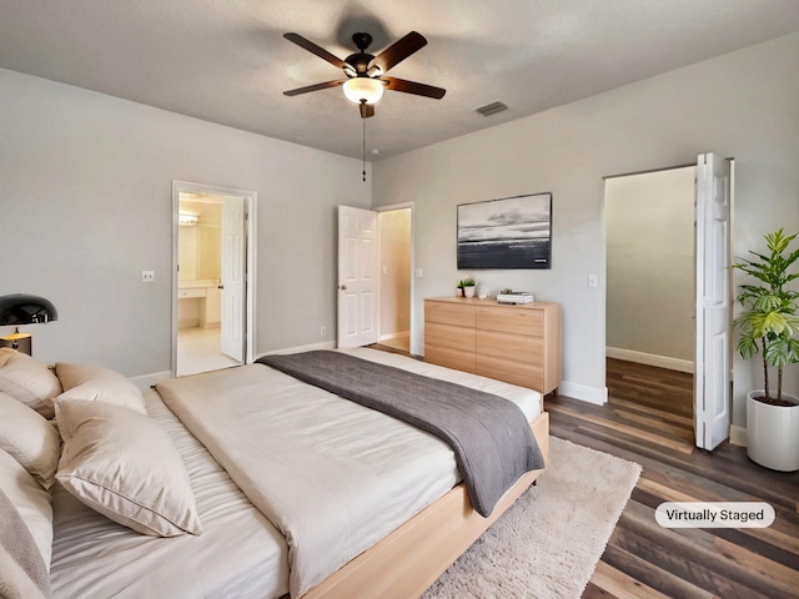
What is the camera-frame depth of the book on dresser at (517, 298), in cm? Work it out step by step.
Opposite edges: (496, 297), (533, 298)
Physical size across the view ~ 36.8 cm
Apparent size = sqrt((533 - 496)**2 + (298 - 297)**2) = 37 px
Focal length ~ 370 px
Distance from the camera = focal length * physical size / apparent size = 370 * 36.8 / 37 = 368.0 cm
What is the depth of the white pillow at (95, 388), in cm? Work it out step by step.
Opposite edges: (58, 378), (141, 393)
Physical size across the view ~ 35.9 cm
Apparent size = sqrt((141 - 58)**2 + (393 - 378)**2) = 84 px
Distance from the camera = focal length * physical size / apparent size = 370 * 35.9 / 84 = 158.1 cm
